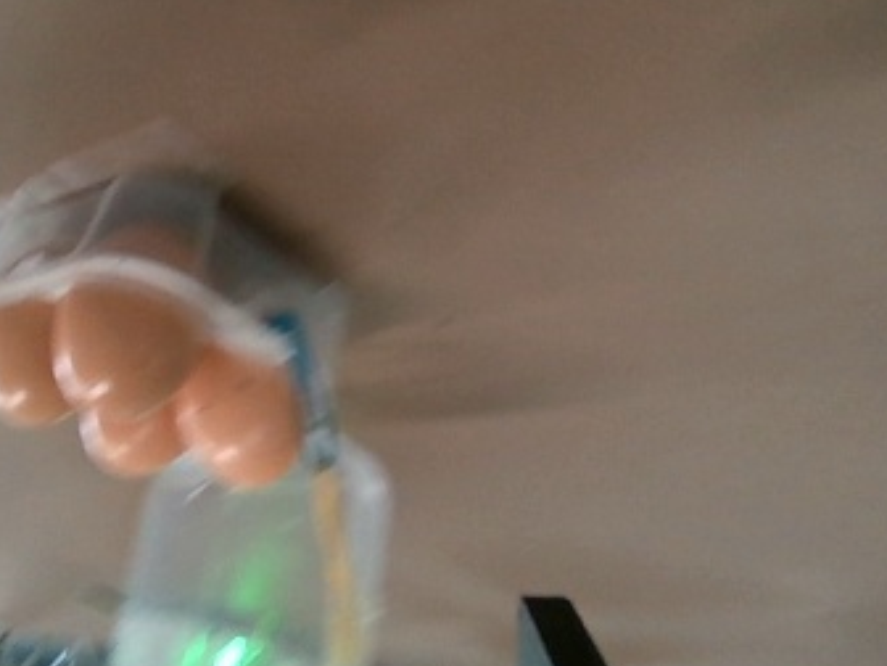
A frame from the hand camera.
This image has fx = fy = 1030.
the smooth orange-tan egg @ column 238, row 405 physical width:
0.039m
